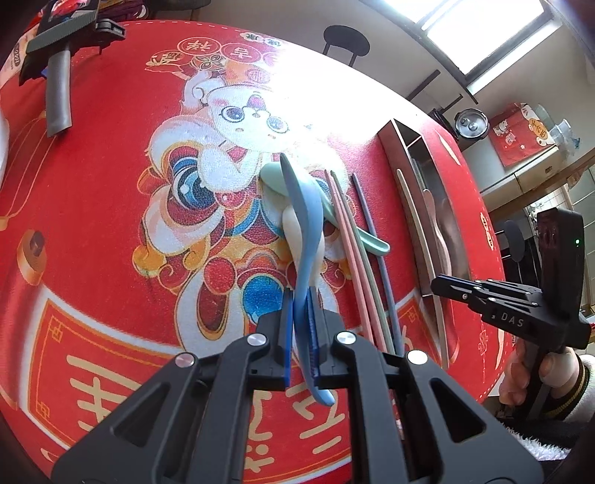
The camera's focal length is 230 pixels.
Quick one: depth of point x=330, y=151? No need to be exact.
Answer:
It's 27 cm away.
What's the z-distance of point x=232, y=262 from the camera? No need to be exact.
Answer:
17 cm or so.
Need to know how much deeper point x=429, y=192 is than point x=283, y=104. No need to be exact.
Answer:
Point x=429, y=192 sits 4 cm further back.
